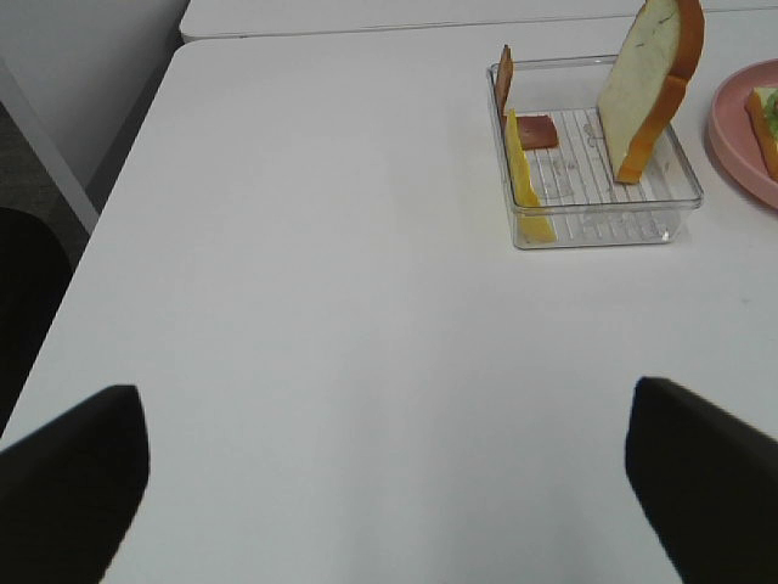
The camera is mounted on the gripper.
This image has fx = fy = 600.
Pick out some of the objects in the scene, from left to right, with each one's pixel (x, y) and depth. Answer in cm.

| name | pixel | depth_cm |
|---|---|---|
| yellow toy food strip | [536, 229] | 44.7 |
| clear plastic basket | [574, 184] | 50.8 |
| bread slice | [644, 88] | 46.4 |
| pink plate | [733, 140] | 52.2 |
| bread slice | [760, 105] | 52.7 |

